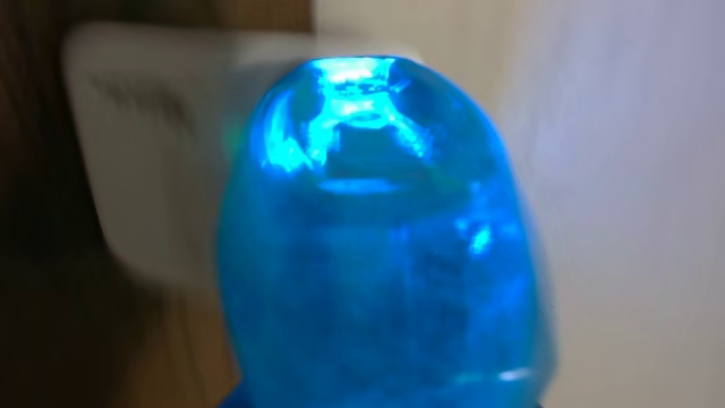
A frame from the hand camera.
[request] Please report the distance between the lens and point column 577, row 237.
[reply] 19.3 cm.
[request] Please report the distance between the lens and point column 469, row 120.
[reply] 19.0 cm.
[request] Please report the distance between the lens and point column 536, row 292.
[reply] 21.5 cm.
[request] Please report the distance between the lens and point column 484, row 25.
[reply] 17.2 cm.
[request] Please report the distance between the lens and point column 32, row 158.
[reply] 10.8 cm.
[request] Please report the distance between the lens and point column 49, row 36.
[reply] 10.5 cm.
[request] Guess how far point column 519, row 41 is from the lens.
[reply] 16.8 cm.
